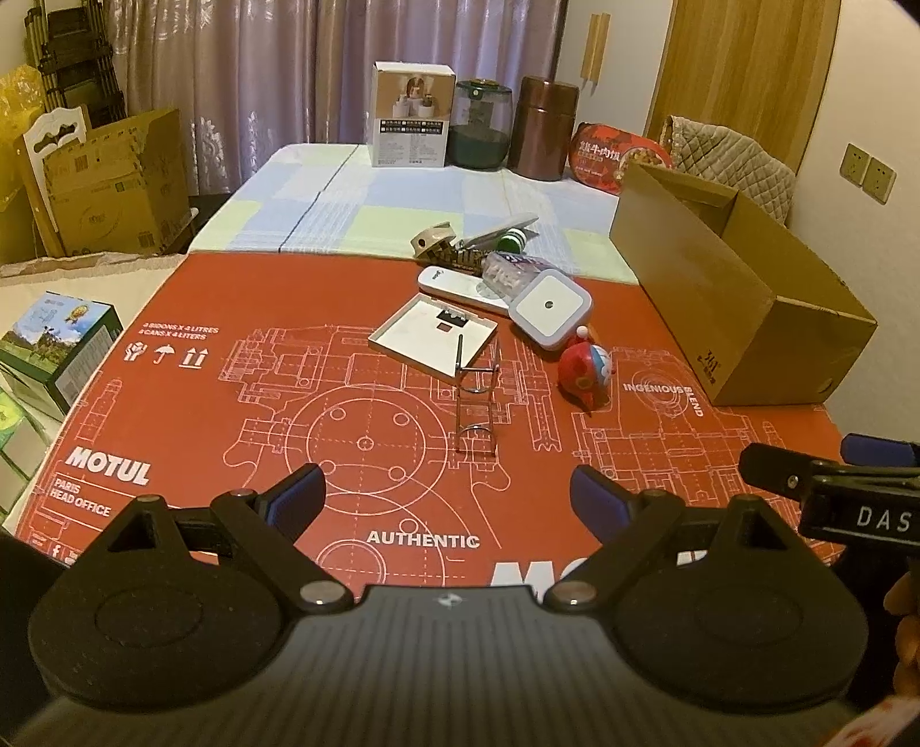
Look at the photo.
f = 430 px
Q1. If you rescaled a life-size picture of the red Doraemon toy seen at (586, 366) to the real size of the white box seen at (410, 97), would it get bigger?
A1. yes

Q2. In a horizontally flipped copy of this photo, which side would the red Doraemon toy seen at (586, 366) be on compared with the white remote seen at (445, 284), left or right?
A2. left

Q3. To pan the camera from the white remote seen at (445, 284) toward the red Doraemon toy seen at (586, 366), which way should it not turn, right or left?
A3. left

Q4. The left gripper takes the red Doraemon toy seen at (586, 366) and the right gripper takes the white box seen at (410, 97), both held across their width. Which gripper is closed further, left arm or right arm?
A4. left arm

